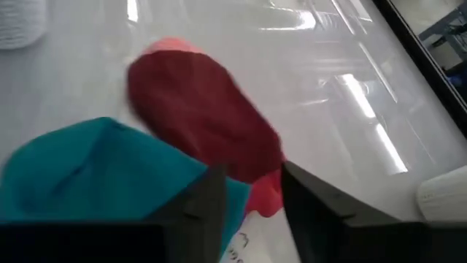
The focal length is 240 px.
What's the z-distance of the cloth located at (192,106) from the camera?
7.1 inches
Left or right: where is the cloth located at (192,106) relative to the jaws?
left
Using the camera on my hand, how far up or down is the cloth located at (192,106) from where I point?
0.4 inches up
